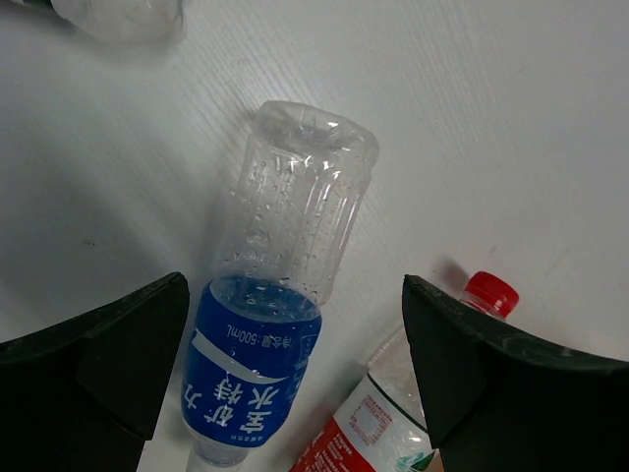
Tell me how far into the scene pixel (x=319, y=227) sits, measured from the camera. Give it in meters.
about 0.238 meters

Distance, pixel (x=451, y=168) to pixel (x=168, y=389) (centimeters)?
about 22.8 centimeters

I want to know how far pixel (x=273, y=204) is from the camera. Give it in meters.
about 0.225 meters

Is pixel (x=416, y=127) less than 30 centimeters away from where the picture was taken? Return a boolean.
true

